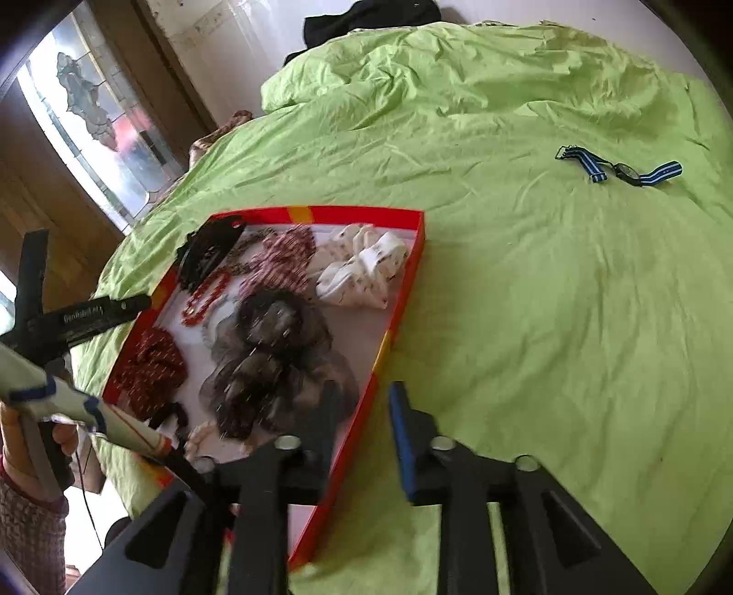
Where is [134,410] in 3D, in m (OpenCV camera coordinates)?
(-0.194, 0.080, 0.172)

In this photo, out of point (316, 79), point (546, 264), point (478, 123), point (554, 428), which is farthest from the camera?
point (316, 79)

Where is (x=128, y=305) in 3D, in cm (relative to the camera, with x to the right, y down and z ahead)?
(-21.2, -1.0, 19.2)

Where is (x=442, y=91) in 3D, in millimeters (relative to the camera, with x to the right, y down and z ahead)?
(131, -366, 335)

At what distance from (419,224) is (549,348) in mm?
127

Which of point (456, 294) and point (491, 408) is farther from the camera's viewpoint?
point (456, 294)

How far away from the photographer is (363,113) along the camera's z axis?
38.8cm

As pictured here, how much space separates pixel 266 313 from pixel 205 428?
0.100m

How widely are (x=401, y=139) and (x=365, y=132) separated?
2.99 inches

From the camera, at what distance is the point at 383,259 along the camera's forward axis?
6.22 inches

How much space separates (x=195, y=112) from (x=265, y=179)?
0.905m

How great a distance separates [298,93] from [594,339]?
2.182ft

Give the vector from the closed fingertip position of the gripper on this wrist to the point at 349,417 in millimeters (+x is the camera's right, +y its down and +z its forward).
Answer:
(-8, 21, 25)

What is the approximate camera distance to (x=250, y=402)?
13.8 centimetres

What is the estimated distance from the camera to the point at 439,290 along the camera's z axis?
0.196 metres

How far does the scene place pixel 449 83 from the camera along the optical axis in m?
0.321

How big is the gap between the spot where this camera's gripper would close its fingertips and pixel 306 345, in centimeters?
4.5

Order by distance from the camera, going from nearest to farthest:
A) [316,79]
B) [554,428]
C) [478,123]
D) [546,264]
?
[554,428] < [546,264] < [478,123] < [316,79]

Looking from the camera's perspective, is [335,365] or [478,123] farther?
[478,123]

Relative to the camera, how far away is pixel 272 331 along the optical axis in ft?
0.491

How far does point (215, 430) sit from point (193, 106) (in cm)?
121.9

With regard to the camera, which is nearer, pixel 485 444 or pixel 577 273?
pixel 485 444

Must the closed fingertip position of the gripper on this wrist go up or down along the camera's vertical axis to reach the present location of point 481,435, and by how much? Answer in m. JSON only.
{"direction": "down", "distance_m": 0.029}

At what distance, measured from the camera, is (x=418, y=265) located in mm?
208

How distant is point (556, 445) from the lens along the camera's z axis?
0.119 meters

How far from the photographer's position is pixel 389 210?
0.706 feet

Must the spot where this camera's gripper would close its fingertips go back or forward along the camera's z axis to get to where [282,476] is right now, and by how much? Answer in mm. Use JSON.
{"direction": "back", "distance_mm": 64}
